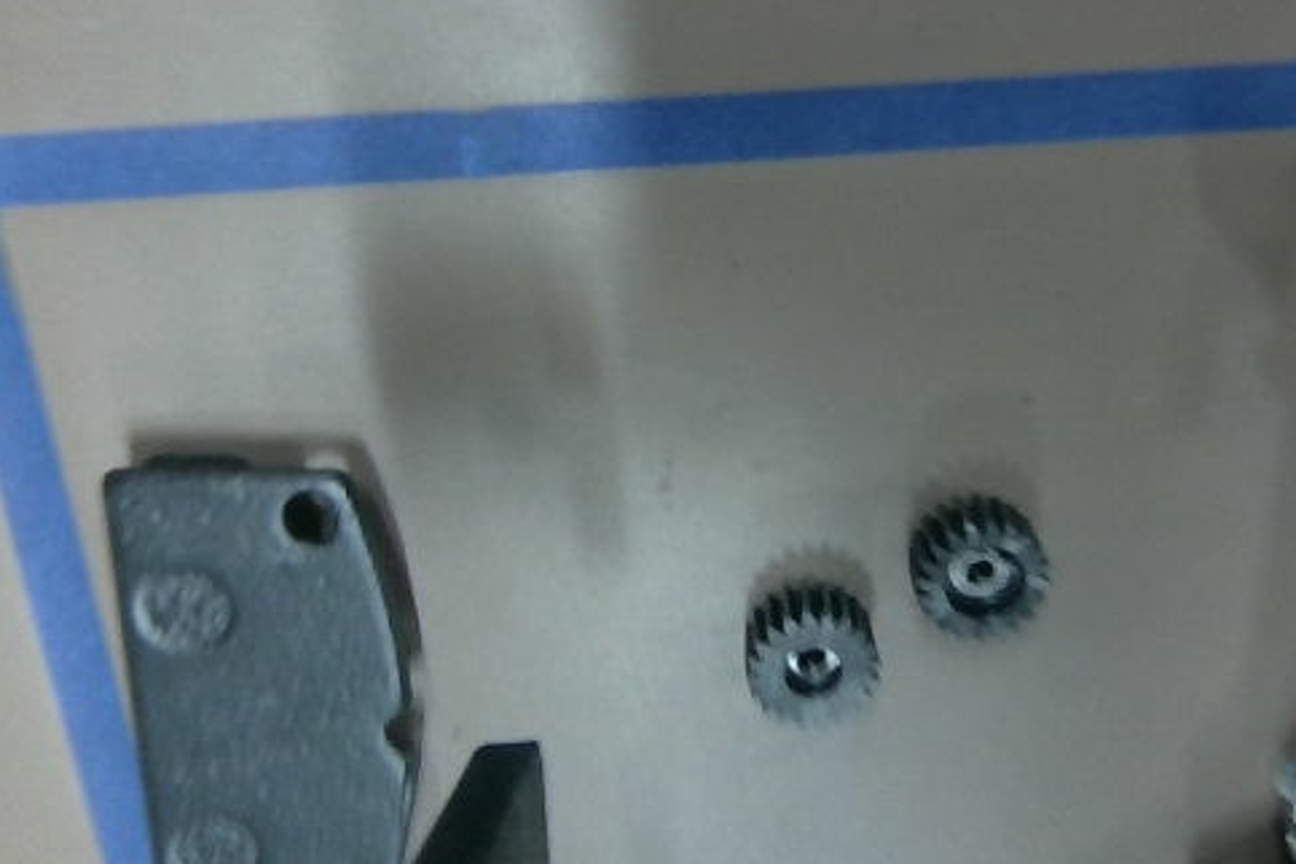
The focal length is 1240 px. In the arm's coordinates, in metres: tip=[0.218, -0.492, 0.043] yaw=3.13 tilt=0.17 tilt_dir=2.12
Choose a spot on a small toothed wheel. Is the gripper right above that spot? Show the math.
Small toothed wheel: at (978, 559)
Going straight down, the gripper lands at: (868, 586)
Gap right in the image ≈ 0.017 m
Gap up in the image ≈ 0.008 m
Image right, in the arm's axes = (cos(yaw), sin(yaw)) = (cos(3.13), sin(3.13)) = (-1.000, 0.012)
Image up, in the arm's axes = (-sin(yaw), cos(yaw)) = (-0.012, -1.000)
Move = gap right * image right + gap up * image up = 0.017 * (-1.000, 0.012) + 0.008 * (-0.012, -1.000) = (-0.017, -0.008) m
Goal = tip + move = (0.218, -0.492) + (-0.017, -0.008) = (0.201, -0.500) m
Distance to move = sqrt((-0.017)^2 + (-0.008)^2) = 0.019 m
Lined up (within 0.02 m)? 0.019 < 0.02, so yes
